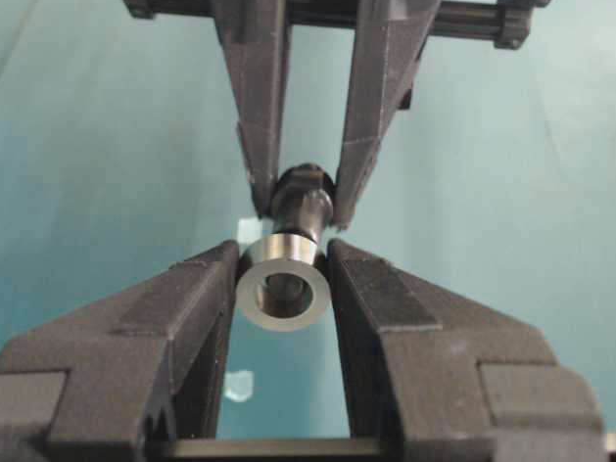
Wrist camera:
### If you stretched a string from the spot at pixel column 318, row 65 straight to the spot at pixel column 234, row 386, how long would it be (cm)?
23.5 cm

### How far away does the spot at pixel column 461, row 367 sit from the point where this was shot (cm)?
7.5 cm

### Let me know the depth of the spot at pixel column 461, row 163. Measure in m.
0.391 m

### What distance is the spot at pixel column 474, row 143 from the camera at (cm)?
40.6 cm

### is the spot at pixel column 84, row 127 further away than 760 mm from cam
no

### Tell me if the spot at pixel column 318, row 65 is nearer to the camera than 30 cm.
no

